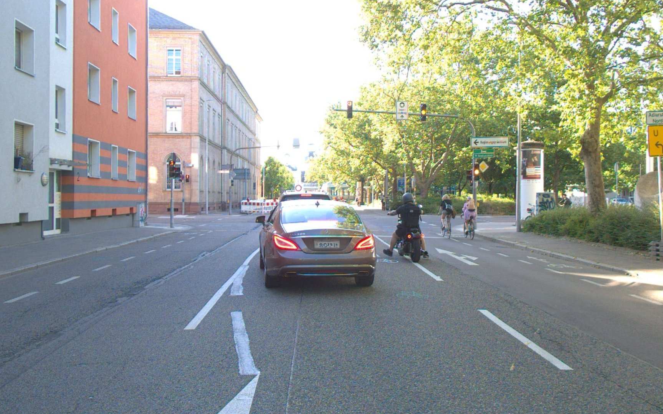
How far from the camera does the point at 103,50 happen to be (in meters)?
24.5

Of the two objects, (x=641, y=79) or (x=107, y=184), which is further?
(x=107, y=184)

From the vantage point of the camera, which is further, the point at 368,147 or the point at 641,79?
the point at 368,147

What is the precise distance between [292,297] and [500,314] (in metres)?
3.04

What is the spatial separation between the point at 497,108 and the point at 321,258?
49.6 metres

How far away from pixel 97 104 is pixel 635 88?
71.1ft

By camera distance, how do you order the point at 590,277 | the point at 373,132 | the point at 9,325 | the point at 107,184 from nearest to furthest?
the point at 9,325, the point at 590,277, the point at 107,184, the point at 373,132

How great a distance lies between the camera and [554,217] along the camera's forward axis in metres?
23.4

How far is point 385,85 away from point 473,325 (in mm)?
48118

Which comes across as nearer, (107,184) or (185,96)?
(107,184)

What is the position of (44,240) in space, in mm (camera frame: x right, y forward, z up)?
(-9110, 19601, -1014)

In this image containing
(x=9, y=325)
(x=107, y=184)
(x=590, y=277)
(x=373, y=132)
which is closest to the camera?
(x=9, y=325)

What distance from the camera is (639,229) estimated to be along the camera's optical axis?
1682cm

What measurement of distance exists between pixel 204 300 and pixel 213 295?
0.48m

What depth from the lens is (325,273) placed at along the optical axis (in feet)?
31.4

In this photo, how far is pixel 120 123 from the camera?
26921 millimetres

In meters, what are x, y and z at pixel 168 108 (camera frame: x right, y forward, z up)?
(-12.78, 48.44, 7.37)

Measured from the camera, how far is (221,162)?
6002cm

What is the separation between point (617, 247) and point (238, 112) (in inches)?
2239

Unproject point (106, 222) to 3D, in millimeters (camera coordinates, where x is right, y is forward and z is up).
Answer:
(-9311, 25588, -623)

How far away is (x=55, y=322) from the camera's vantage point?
7759 mm

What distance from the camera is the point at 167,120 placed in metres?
48.3

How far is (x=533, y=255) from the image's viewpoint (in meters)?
17.5
